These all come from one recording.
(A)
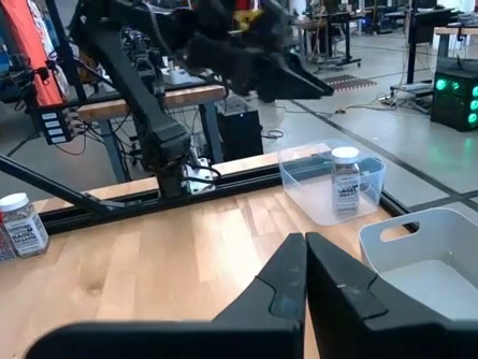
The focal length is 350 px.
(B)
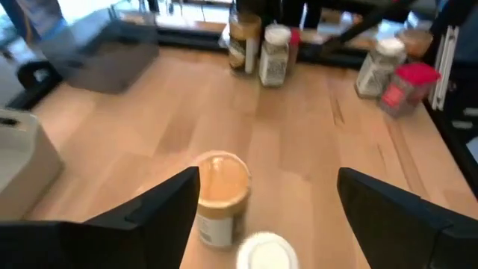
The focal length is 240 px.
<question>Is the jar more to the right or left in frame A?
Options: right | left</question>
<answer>left</answer>
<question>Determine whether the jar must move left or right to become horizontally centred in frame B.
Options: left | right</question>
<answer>left</answer>
